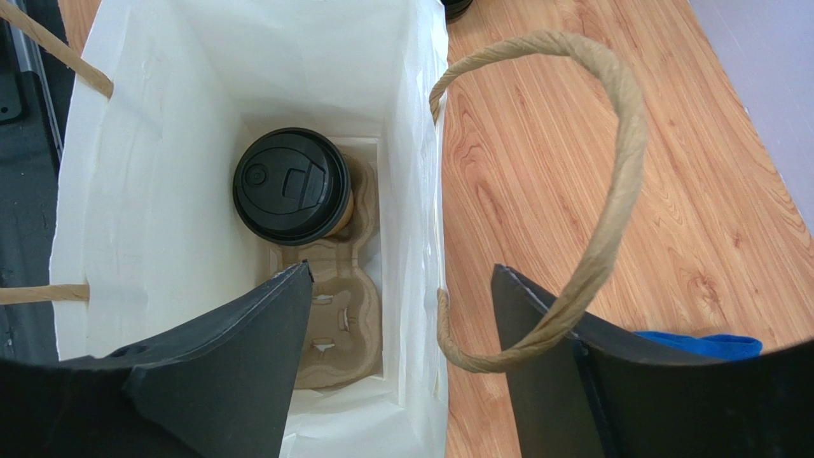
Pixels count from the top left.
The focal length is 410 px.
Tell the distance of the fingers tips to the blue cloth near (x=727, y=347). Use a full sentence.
The blue cloth is located 405mm from the end effector's fingertips.
